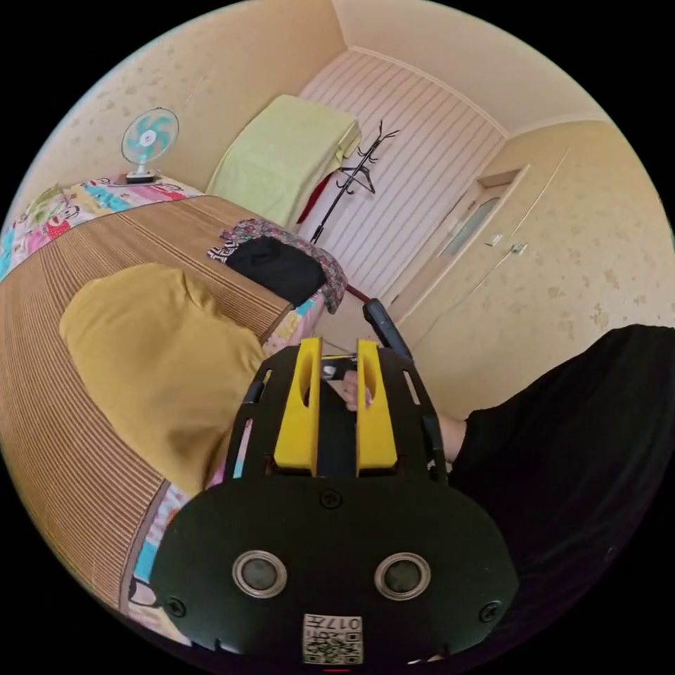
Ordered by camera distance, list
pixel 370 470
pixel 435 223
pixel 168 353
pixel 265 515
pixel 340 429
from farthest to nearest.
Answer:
1. pixel 435 223
2. pixel 340 429
3. pixel 168 353
4. pixel 370 470
5. pixel 265 515

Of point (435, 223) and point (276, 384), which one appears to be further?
point (435, 223)

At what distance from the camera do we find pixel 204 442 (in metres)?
0.217

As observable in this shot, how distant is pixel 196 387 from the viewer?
0.793 feet

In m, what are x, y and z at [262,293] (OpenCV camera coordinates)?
(-0.205, -0.137, 0.498)

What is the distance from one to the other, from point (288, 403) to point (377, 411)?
37 mm

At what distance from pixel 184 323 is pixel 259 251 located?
15.05 inches

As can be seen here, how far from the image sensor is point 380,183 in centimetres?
170.3

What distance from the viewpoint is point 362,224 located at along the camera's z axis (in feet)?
6.619

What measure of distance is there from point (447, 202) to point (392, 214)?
2.266 feet

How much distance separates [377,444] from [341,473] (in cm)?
28.3

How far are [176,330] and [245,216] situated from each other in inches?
29.62

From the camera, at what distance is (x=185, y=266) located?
0.398 metres

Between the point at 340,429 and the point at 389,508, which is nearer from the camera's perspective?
the point at 389,508

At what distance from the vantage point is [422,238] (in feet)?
6.734

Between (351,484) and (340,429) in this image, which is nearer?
(351,484)

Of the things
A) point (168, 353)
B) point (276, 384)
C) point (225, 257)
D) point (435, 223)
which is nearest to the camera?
point (276, 384)

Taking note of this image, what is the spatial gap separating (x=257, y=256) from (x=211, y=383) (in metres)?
0.449

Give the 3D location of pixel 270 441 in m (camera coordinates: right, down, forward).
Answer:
(-0.026, 0.036, 0.066)

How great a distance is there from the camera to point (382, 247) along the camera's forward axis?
2.177 metres

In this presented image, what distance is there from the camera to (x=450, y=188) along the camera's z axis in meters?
1.629

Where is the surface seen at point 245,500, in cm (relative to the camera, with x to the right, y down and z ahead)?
(-2.7, 4.5, 4.3)

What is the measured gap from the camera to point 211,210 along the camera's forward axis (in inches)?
25.65
